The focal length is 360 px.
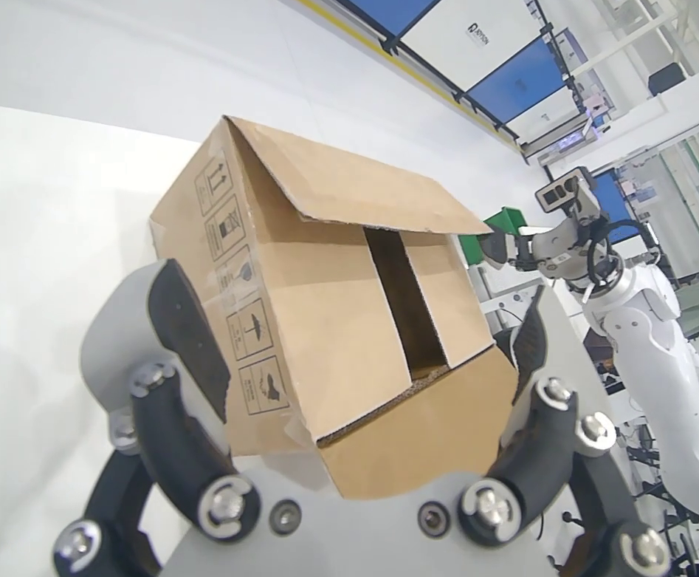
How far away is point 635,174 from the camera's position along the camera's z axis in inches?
203.85

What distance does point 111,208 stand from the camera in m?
0.332

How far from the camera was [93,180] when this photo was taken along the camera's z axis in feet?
1.076

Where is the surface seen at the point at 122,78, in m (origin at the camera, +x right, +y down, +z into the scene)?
(-0.741, -0.679, 1.088)

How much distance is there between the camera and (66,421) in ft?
0.860

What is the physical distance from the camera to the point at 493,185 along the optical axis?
3.554 metres

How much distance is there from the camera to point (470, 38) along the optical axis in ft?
9.512

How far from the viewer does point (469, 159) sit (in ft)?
10.847

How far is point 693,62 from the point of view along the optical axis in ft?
12.897

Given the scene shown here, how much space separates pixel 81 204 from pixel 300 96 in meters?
1.698

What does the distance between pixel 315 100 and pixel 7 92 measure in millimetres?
1320

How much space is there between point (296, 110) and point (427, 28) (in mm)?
1836

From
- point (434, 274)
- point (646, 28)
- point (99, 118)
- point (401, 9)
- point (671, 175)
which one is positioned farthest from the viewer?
point (671, 175)

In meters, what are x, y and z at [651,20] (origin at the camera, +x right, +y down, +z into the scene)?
(3.927, -3.483, 3.968)

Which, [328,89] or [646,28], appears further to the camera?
[646,28]

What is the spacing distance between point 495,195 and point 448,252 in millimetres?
3501

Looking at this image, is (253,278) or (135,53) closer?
(253,278)
